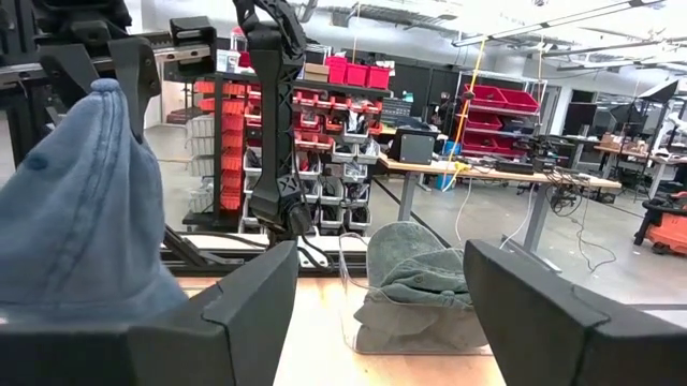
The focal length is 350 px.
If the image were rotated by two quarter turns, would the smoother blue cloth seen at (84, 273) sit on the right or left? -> Right
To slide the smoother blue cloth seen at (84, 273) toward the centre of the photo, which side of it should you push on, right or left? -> Left
